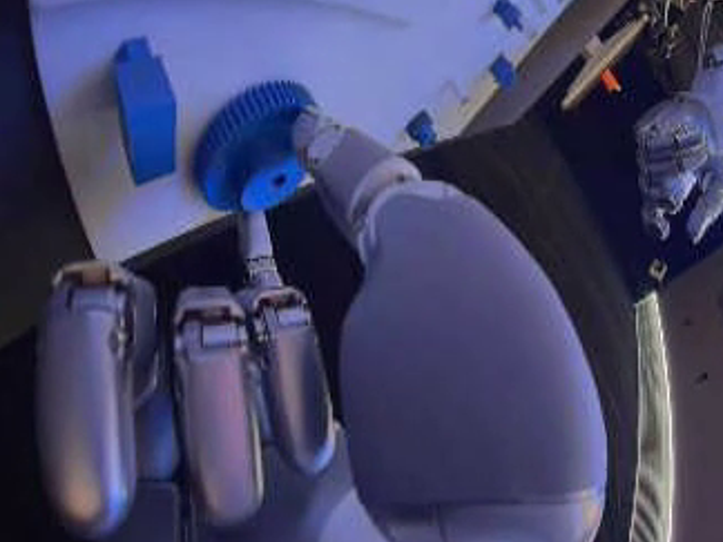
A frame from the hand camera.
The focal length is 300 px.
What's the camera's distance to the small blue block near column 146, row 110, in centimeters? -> 5.4
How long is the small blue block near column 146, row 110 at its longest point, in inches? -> 1.2
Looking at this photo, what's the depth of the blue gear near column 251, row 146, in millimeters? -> 111
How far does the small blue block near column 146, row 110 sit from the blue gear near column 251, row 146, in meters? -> 0.058
